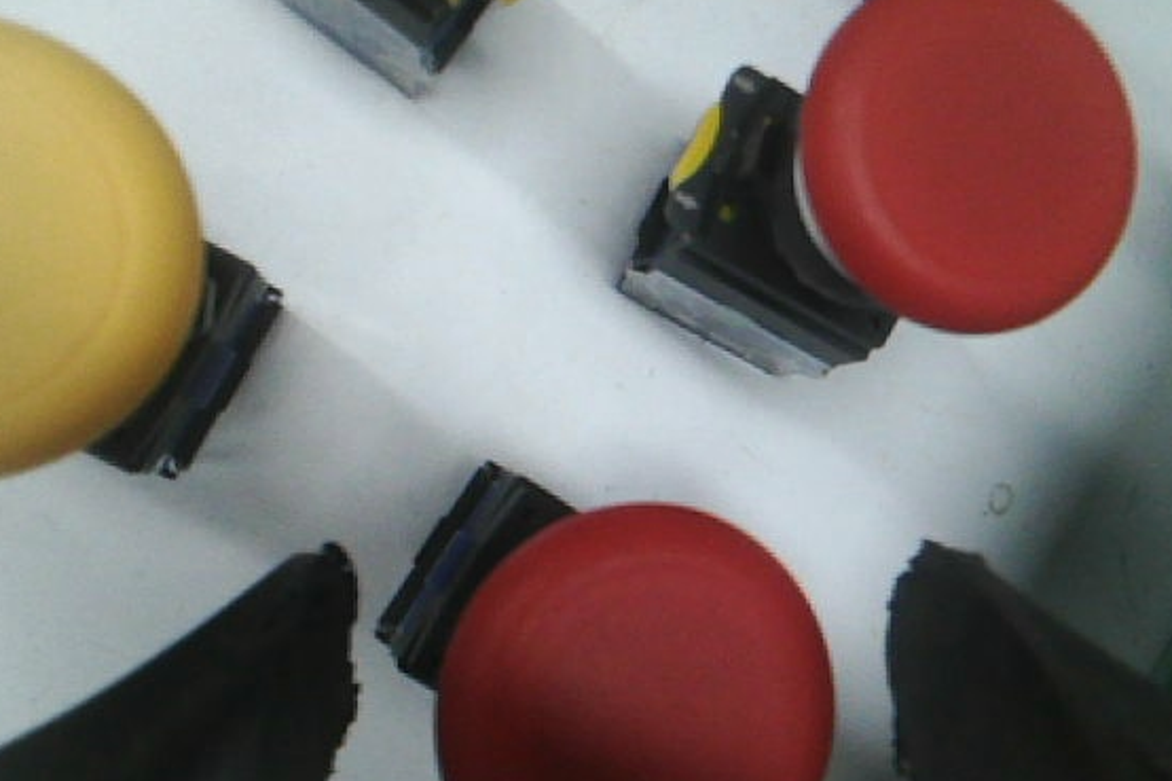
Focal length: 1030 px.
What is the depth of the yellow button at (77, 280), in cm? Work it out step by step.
Physical size: about 3.3 cm
Edge pixels: (77, 53), (77, 447)
Size in pixels = 447 - 53 = 394 px
Depth = focal length * physical size / size in pixels = 1030 * 3.3 / 394 = 8.6 cm
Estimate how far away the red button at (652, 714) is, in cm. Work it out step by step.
Physical size: about 3.8 cm
Edge pixels: (438, 714), (832, 714)
Size in pixels = 832 - 438 = 394 px
Depth = focal length * physical size / size in pixels = 1030 * 3.8 / 394 = 9.9 cm
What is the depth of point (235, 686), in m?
0.088
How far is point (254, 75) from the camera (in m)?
0.161
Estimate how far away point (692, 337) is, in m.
0.177
